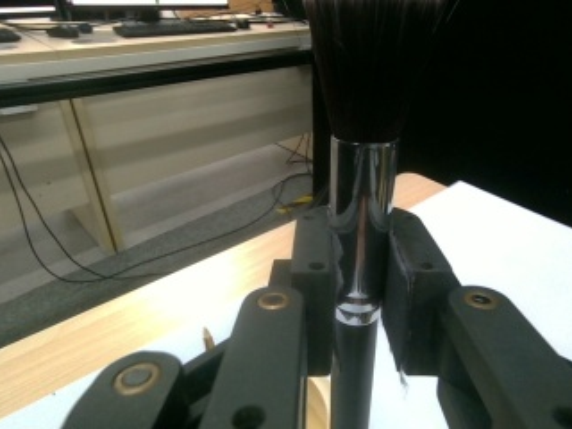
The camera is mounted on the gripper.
Give me the direct distance from the chrome ferrule near (363, 222) to pixel (437, 201). (in centimeters) -> 53.5
Give me the direct distance from pixel (431, 122) to pixel (74, 231). (in centimeters) -> 128.5
Give me the direct distance from pixel (126, 67) to pixel (143, 240). (in centimeters) -> 82.6
Give me the direct distance from pixel (13, 322) to pixel (451, 100). (in centimeters) -> 149.6
Work out how far the chrome ferrule near (363, 222) is from the camera's viewpoint. (in centimeters) -> 8.6
How far back from the lens is pixel (126, 67), in centimeters? -> 96.6
For this photo, is pixel (431, 122) or pixel (74, 231) closer to the camera? -> pixel (431, 122)
camera to pixel (13, 322) distance pls
(in centimeters) -> 125.5
